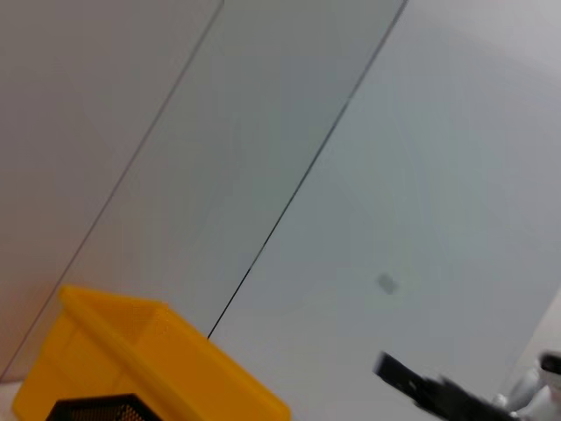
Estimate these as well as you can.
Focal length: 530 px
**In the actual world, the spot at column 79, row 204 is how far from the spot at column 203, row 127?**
~16.0 centimetres

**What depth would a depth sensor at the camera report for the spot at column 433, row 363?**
~77.5 centimetres

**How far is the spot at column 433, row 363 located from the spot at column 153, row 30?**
~59.5 centimetres

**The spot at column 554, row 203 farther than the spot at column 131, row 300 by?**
~23.5 centimetres

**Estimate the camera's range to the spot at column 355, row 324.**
~81.3 centimetres

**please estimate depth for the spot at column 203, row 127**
~56.6 centimetres

